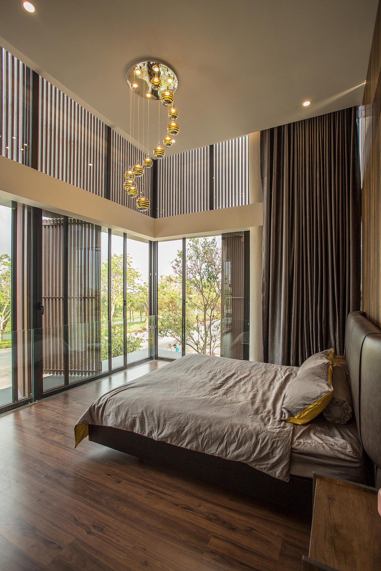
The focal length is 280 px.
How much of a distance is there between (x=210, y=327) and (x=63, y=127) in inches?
141

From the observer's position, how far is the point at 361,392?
56.2 inches

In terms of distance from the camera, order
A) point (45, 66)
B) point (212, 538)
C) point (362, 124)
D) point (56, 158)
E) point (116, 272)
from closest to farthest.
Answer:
point (212, 538)
point (45, 66)
point (362, 124)
point (56, 158)
point (116, 272)

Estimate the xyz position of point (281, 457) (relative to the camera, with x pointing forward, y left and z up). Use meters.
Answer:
(1.58, -0.51, -0.96)

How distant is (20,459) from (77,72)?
3.19 meters

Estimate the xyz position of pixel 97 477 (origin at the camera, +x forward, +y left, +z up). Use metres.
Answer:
(1.96, 0.65, -1.34)

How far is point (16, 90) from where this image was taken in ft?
9.93

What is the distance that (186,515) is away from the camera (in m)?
1.64

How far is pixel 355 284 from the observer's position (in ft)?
10.9

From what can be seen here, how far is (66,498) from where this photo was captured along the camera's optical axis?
1.75 metres

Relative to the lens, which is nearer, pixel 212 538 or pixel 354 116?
pixel 212 538

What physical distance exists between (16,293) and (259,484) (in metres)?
3.01

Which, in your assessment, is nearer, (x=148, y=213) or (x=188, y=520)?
(x=188, y=520)

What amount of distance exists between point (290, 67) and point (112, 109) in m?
1.75

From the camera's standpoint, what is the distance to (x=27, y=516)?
1.62 m

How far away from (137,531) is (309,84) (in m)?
3.59

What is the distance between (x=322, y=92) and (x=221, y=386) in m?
2.89

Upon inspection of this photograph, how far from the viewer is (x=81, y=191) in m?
3.66

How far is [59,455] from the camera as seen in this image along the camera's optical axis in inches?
86.4

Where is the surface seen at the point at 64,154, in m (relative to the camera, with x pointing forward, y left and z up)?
(3.59, 1.61, 1.67)

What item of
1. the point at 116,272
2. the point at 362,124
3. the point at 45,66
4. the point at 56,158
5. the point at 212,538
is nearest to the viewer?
the point at 212,538

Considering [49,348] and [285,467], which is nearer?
[285,467]

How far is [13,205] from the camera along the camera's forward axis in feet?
10.2
